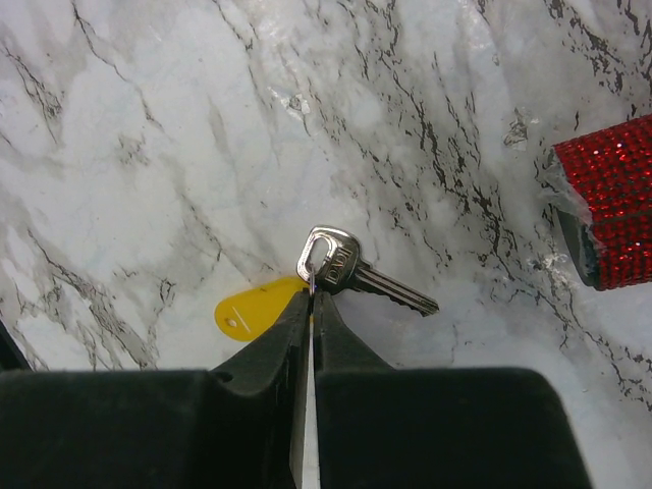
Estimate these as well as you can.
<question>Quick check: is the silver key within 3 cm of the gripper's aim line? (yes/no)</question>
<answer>yes</answer>
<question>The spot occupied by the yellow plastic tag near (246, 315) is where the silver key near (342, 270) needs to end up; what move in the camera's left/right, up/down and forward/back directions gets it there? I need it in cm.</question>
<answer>left: 4.0 cm / down: 2.0 cm / forward: 2.0 cm</answer>
